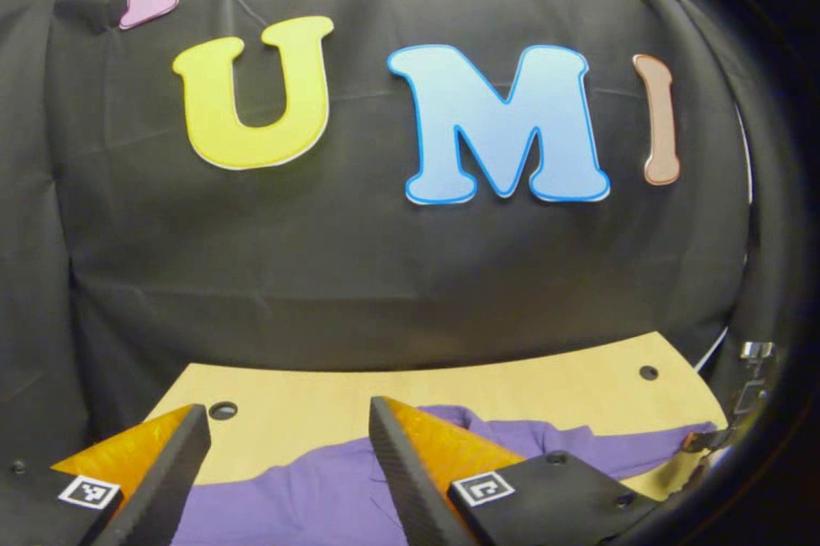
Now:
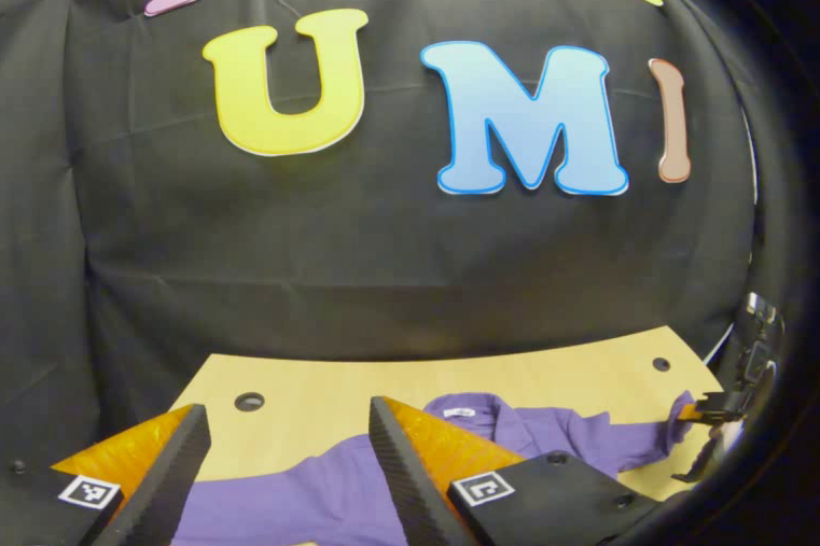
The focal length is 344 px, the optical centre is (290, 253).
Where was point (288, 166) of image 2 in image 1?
[257, 179]
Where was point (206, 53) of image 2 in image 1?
[175, 66]
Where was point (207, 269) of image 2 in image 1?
[183, 281]
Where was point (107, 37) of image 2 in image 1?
[85, 50]
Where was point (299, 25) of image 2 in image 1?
[265, 35]
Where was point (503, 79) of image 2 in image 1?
[474, 83]
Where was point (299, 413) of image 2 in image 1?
[270, 422]
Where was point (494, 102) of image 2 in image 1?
[464, 108]
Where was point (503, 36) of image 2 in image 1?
[475, 37]
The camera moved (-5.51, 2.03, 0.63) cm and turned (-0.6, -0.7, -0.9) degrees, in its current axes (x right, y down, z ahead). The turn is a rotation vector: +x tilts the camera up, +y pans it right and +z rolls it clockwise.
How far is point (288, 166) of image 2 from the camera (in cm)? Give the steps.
In image 1: (257, 179)
Lens distortion: too large to triangulate
Depth ≈ 68.6 cm
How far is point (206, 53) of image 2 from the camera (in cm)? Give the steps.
In image 1: (175, 66)
Lens distortion: too large to triangulate
Depth ≈ 66.0 cm
